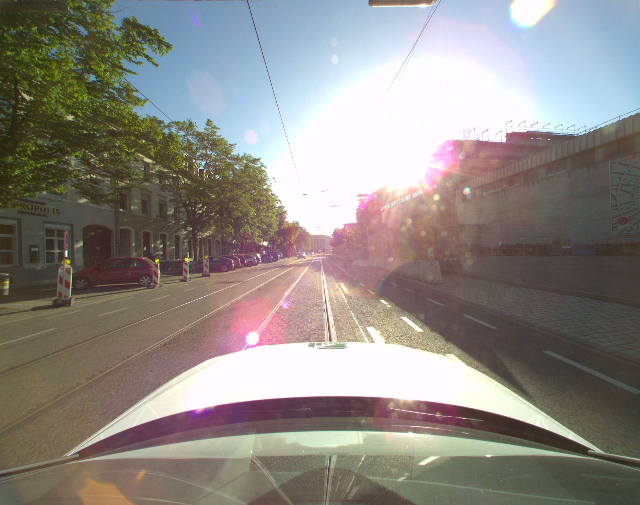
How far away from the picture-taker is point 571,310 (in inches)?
212

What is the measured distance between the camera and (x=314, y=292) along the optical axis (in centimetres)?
891

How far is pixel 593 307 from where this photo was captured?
18.2 ft

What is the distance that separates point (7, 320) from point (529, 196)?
132ft

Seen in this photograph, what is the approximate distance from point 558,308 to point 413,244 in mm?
7392

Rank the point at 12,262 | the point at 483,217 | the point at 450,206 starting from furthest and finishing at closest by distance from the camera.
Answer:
1. the point at 450,206
2. the point at 483,217
3. the point at 12,262

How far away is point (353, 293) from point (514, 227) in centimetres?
3214

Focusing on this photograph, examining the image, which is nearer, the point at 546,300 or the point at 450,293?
the point at 546,300

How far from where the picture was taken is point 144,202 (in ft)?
68.9

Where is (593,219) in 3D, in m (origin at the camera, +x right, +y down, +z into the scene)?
(25.44, -2.92, 22.68)

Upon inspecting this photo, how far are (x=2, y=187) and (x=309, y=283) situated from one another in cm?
1071

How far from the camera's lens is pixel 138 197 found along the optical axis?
19.7m

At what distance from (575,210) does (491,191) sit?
10797 millimetres

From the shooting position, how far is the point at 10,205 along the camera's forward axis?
7.65m

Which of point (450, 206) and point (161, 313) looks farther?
point (450, 206)

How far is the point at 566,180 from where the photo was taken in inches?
972

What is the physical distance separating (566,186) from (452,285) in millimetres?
26386

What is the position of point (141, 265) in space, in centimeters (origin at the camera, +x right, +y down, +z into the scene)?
(-964, 75, 1264)

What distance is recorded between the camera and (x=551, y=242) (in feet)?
76.9

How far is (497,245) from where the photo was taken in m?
32.7

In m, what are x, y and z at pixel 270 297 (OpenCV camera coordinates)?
(-1.81, 1.56, 8.05)

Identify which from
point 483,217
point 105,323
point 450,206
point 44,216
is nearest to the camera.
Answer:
point 105,323

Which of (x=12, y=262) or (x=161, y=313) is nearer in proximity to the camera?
(x=161, y=313)
